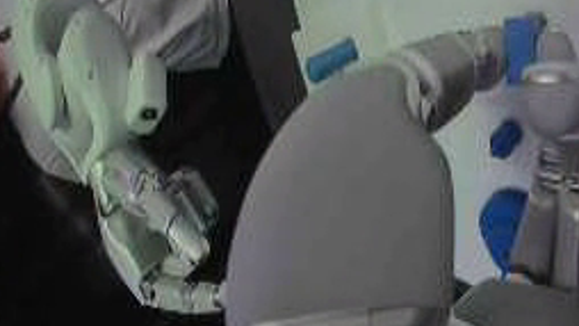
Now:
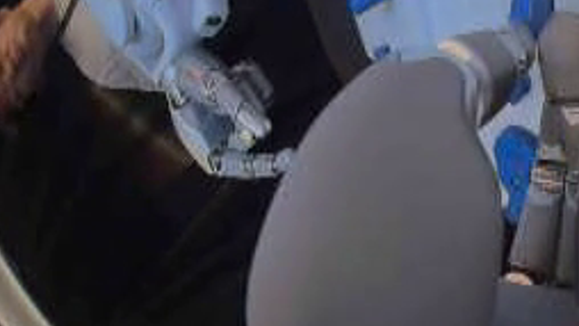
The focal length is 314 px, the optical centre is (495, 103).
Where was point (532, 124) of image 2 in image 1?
[525, 180]
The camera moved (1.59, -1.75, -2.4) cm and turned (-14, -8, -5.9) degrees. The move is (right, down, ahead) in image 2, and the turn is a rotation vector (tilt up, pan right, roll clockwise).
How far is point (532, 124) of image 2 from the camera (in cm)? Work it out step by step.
Same point in image 1: (525, 180)
Lens distortion: too large to triangulate
Depth: about 21.7 cm
